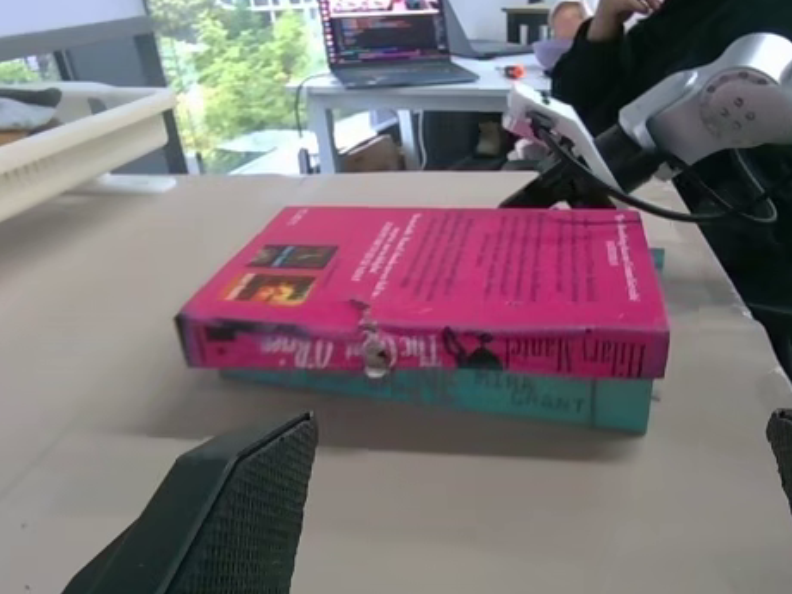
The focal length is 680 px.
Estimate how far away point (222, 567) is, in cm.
6.9
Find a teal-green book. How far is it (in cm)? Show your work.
Position in the image: (496, 396)
Opposite edges: (226, 371), (650, 408)
Size in pixels = √((650 − 226)² + (408 − 371)²) = 426 px
Actual size ≈ 22.1 cm
Distance = focal length × actual size / size in pixels = 680 × 22.1 / 426 = 35.3 cm
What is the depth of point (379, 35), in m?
1.384
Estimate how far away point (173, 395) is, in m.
0.359
